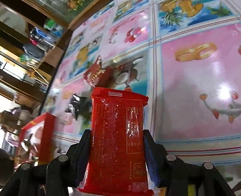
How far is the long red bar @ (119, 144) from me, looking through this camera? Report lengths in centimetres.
Somewhere near 11 cm.
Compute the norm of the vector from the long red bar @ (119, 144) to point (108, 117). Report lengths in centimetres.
Somewhere around 3 cm.
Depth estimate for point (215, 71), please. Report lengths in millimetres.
106 mm or so.
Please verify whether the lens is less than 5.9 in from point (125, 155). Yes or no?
yes
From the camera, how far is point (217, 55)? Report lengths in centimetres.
Around 11 cm.
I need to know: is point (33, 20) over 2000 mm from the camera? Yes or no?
no
